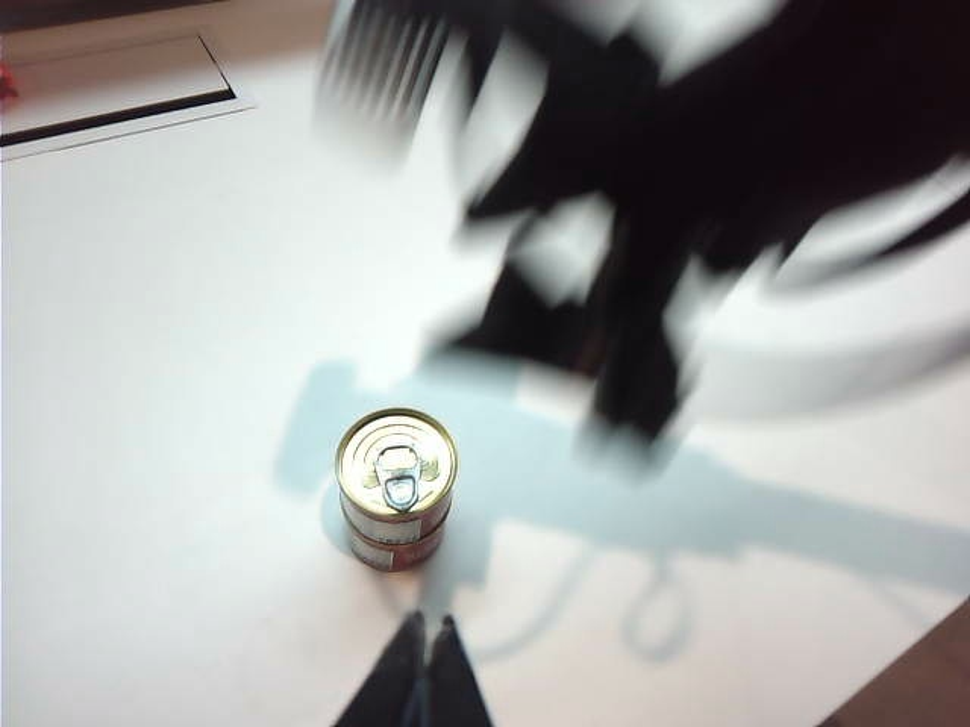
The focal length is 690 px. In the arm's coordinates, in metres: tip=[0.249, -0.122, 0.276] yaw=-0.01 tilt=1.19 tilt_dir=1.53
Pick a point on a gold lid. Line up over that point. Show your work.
Gold lid: pixel (396, 455)
Where the gripper would land: below the image
Gap right in the image ≈ -0.023 m
Gap up in the image ≈ 0.136 m
Image right, in the arm's axes = (cos(yaw), sin(yaw)) = (cos(-0.01), sin(-0.01)) = (1.000, -0.010)
Image up, in the arm's axes = (-sin(yaw), cos(yaw)) = (0.010, 1.000)
Move = gap right × image right + gap up × image up = -0.023 × (1.000, -0.010) + 0.136 × (0.010, 1.000) = (-0.022, 0.136) m
Goal = tip + move = (0.249, -0.122) + (-0.022, 0.136) = (0.227, 0.014) m
Length of the move = √((-0.022)² + 0.136²) = 0.138 m
Already lined up (within 0.02 m)? 0.138 ≥ 0.02, so no
